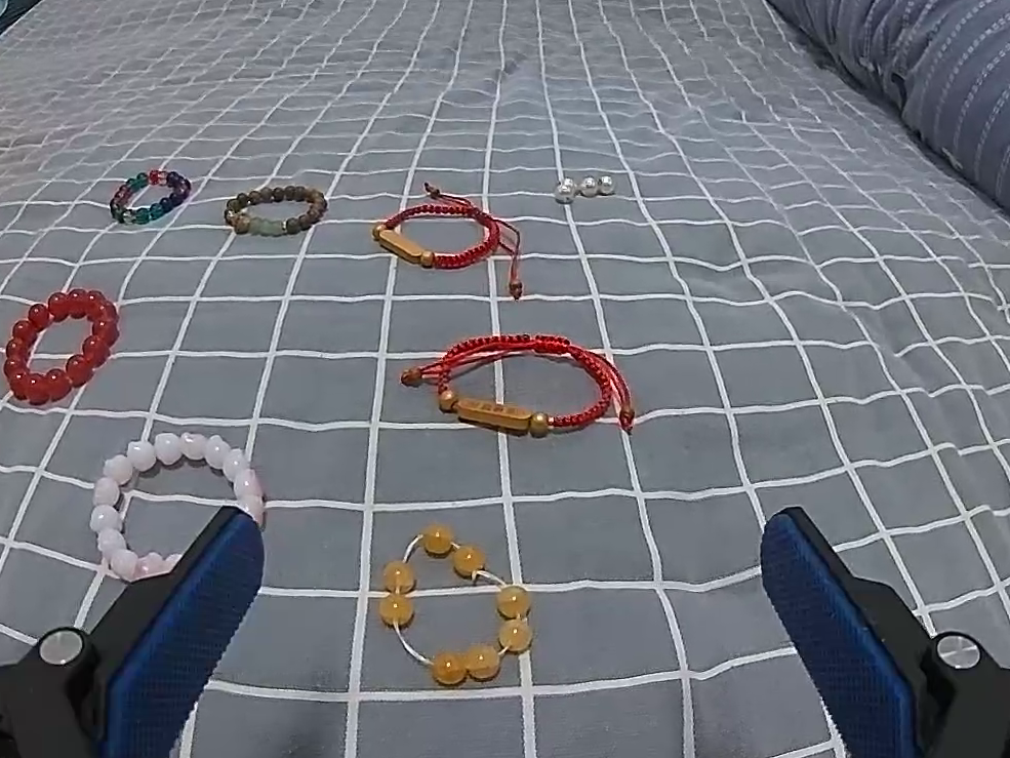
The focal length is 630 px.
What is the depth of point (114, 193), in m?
0.375
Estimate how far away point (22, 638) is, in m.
0.149
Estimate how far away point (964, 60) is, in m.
0.446
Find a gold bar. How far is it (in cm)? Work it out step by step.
Pixel: (510, 417)
Edges: (454, 408), (529, 421)
Span in pixels = sqrt((529 - 454)^2 + (421 - 408)^2) = 76 px
Real span ≈ 3.0 cm
Depth = focal length * real span / span in pixels = 630 * 3.0 / 76 = 24.9 cm
